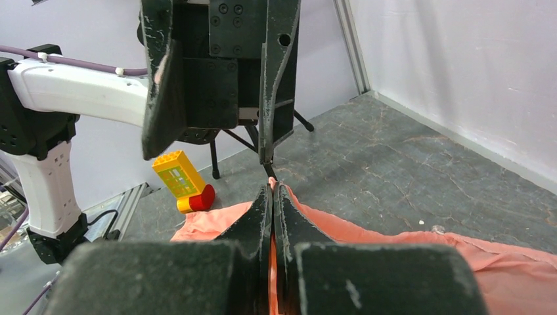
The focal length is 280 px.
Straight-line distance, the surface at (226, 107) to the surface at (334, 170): 15.1 inches.
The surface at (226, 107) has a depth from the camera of 8.3 inches.
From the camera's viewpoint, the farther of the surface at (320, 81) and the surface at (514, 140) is the surface at (320, 81).
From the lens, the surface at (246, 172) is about 27.0 inches away.
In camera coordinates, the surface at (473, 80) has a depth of 17.4 inches.
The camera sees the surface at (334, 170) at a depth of 22.0 inches.
